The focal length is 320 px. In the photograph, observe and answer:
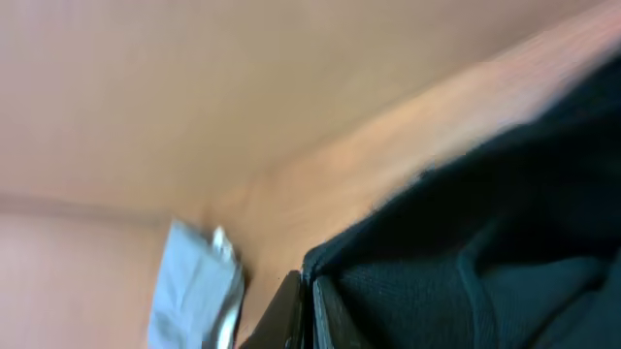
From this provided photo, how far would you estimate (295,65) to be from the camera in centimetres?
51.4

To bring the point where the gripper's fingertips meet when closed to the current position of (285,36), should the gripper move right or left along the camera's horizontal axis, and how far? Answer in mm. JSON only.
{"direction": "left", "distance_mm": 32}

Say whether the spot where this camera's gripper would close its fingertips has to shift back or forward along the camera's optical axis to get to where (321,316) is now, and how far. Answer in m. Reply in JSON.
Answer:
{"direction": "back", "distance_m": 0.030}

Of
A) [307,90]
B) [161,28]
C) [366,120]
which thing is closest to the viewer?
[161,28]

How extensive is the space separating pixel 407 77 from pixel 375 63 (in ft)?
0.250

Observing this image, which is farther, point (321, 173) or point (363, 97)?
point (321, 173)

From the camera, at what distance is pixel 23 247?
80.8 centimetres

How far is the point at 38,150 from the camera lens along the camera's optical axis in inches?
25.85

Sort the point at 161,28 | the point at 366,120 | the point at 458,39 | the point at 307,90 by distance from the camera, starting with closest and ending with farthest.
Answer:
1. the point at 161,28
2. the point at 458,39
3. the point at 307,90
4. the point at 366,120

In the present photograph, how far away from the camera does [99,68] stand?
471 mm

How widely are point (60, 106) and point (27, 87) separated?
0.172ft

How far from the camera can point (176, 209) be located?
1.039 metres

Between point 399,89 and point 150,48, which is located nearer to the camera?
point 150,48

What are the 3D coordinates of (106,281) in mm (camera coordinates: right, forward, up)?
(-599, 928, -323)

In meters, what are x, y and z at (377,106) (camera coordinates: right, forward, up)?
(0.142, 0.635, 0.135)

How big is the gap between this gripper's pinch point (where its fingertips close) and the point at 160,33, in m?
0.451

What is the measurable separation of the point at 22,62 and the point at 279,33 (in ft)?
1.210

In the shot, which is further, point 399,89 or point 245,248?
point 245,248

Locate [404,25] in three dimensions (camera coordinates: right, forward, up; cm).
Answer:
(14.2, 46.1, 21.7)

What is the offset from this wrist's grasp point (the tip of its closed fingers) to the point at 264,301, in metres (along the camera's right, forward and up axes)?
(-0.095, 0.596, -0.249)

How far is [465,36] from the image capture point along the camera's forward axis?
488 millimetres

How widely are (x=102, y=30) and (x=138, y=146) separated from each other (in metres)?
0.315

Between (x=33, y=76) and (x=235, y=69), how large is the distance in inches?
11.80

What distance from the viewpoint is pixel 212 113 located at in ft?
1.986

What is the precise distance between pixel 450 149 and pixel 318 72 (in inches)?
10.21

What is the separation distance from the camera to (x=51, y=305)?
2.683ft

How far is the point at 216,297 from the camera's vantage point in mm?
681
